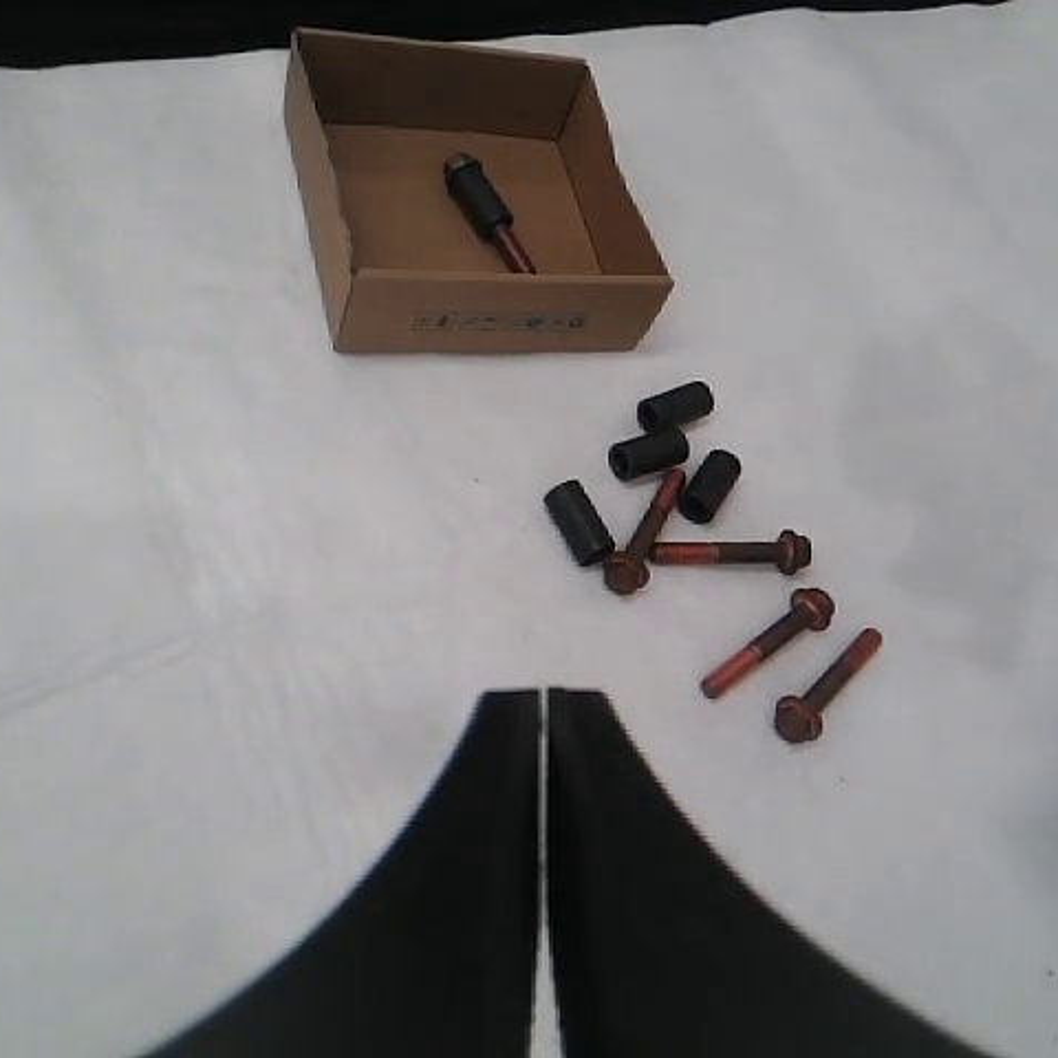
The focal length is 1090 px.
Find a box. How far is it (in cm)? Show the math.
Location: (488, 311)
Endpoints: (300, 191), (627, 191)
Apparent size = 627 - 300 = 327 px
Actual size ~ 15.3 cm
Distance from the camera = focal length * actual size / apparent size = 1090 * 15.3 / 327 = 51.0 cm
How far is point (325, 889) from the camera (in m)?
0.36
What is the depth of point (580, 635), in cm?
43.5
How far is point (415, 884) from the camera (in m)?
0.08
